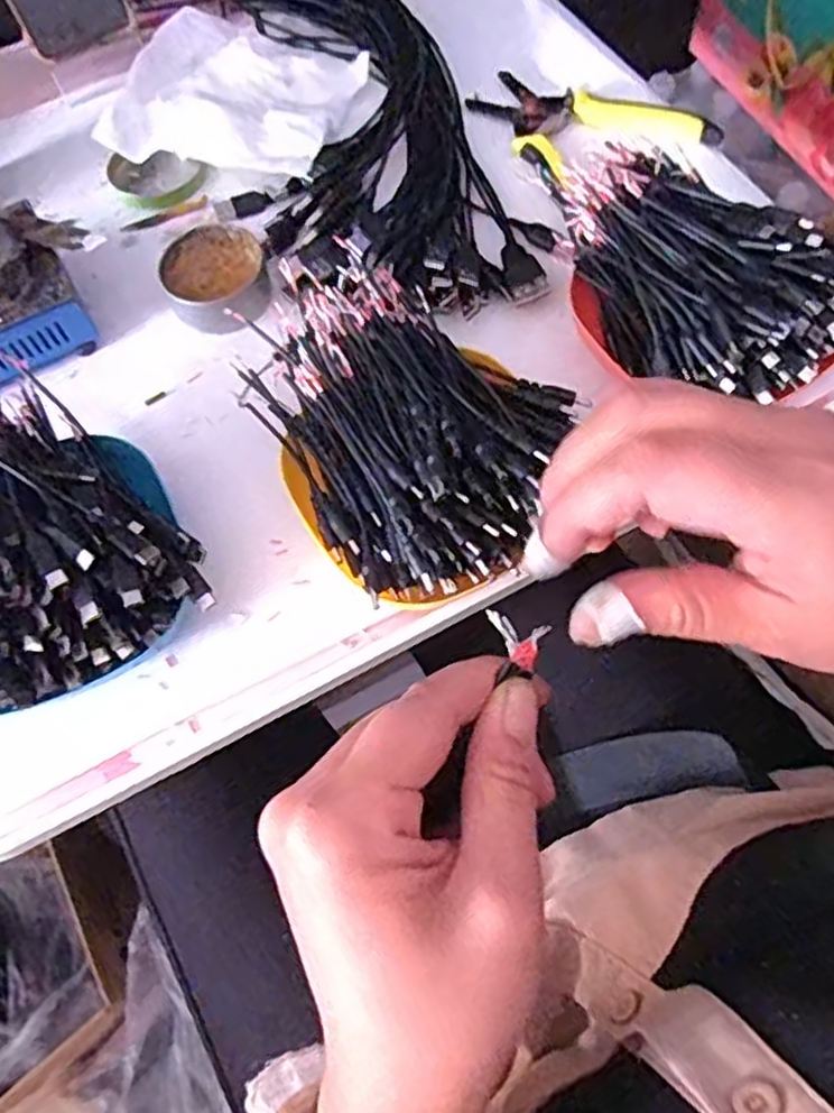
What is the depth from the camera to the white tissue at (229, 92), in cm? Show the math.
Edge pixels: (130, 67), (339, 132)
Physical size across the line of sight ~ 15.4 cm
Size in pixels = sqrt((339 - 130)**2 + (132 - 67)**2) = 219 px
Focal length ~ 790 px
Distance from the camera = focal length * physical size / size in pixels = 790 * 15.4 / 219 = 55.6 cm
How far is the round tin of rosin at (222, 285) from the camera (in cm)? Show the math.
Edge pixels: (158, 280), (270, 280)
Physical size across the line of sight ~ 6.9 cm
Size in pixels = 270 - 158 = 112 px
Distance from the camera = focal length * physical size / size in pixels = 790 * 6.9 / 112 = 48.7 cm
